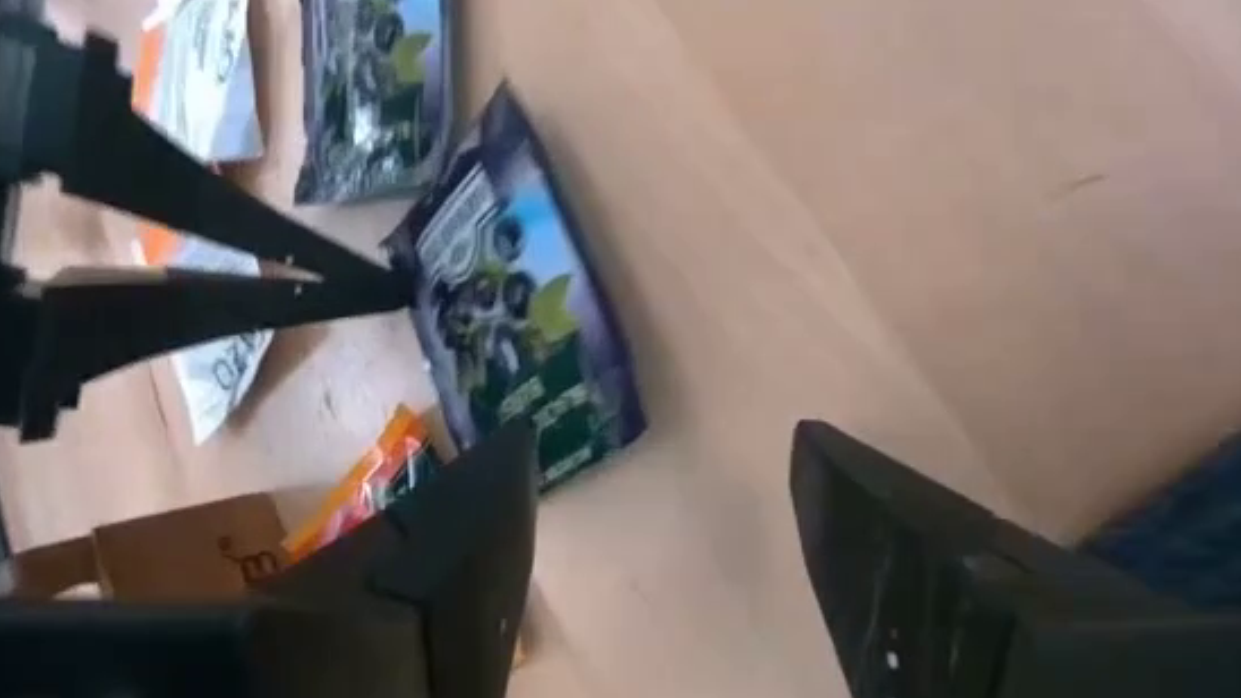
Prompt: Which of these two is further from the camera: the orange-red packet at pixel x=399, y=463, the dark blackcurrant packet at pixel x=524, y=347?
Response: orange-red packet

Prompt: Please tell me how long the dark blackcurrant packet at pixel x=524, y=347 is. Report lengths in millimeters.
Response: 74

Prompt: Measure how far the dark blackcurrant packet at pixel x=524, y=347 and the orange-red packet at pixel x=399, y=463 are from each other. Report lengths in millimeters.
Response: 52

